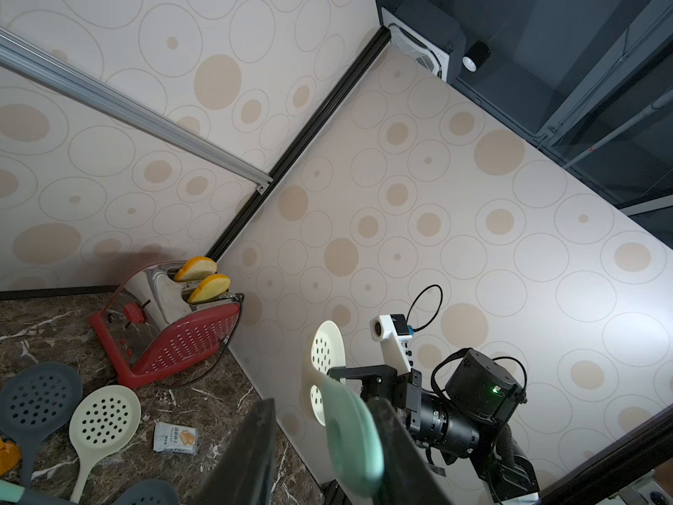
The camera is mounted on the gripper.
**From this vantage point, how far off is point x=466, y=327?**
711 mm

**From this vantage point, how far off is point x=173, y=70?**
480 mm

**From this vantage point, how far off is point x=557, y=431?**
650 mm

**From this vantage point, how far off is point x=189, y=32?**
460 mm

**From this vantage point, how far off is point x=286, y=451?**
742 mm

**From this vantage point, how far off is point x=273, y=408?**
90 mm

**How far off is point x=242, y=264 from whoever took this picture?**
925 mm

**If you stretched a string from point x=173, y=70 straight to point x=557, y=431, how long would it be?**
1033 mm

